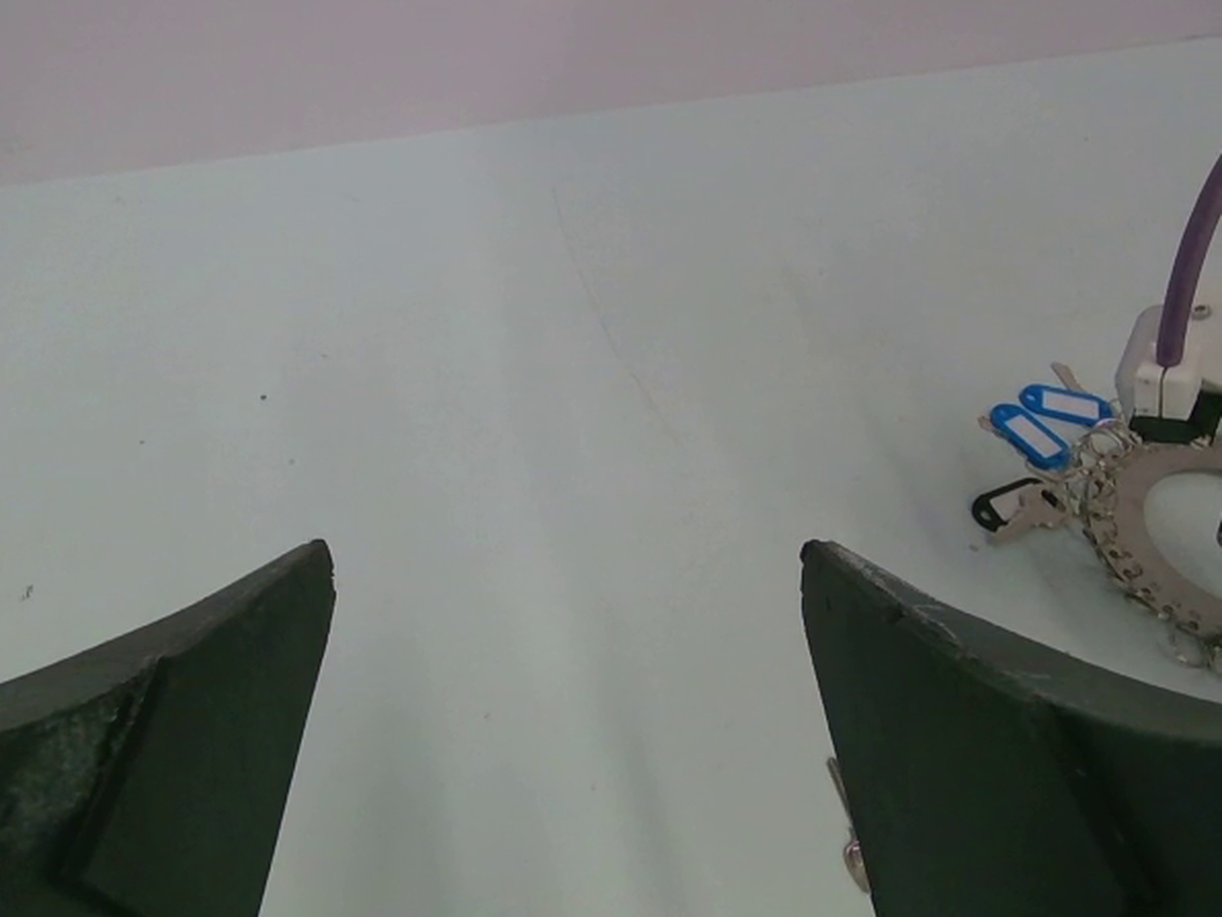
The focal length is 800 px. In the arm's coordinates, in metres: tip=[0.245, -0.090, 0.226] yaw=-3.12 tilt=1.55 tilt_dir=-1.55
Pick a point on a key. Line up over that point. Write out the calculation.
Key: pixel (1038, 503)
Going straight down, the gripper lands at: (578, 851)
Gap right in the picture: about 0.243 m
Gap up in the picture: about 0.165 m
Picture right, in the arm's axes = (cos(yaw), sin(yaw)) = (cos(-3.12), sin(-3.12)) = (-1.000, -0.022)
Picture up, in the arm's axes = (-sin(yaw), cos(yaw)) = (0.022, -1.000)
Move = gap right * picture right + gap up * picture up = 0.243 * (-1.000, -0.022) + 0.165 * (0.022, -1.000) = (-0.239, -0.170) m
Target = tip + move = (0.245, -0.090) + (-0.239, -0.170) = (0.006, -0.260) m
Length of the move = sqrt((-0.239)^2 + (-0.170)^2) = 0.293 m
Already lined up (within 0.02 m)? 0.293 >= 0.02, so no
